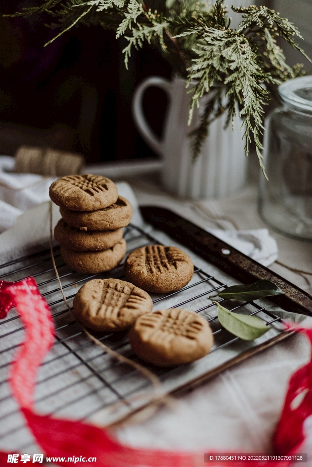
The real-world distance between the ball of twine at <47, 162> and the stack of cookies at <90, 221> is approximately 20.5 cm.
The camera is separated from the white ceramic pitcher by 71.0 cm.
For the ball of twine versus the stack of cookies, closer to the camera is the stack of cookies.
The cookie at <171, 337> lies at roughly 47.6 cm from the camera.
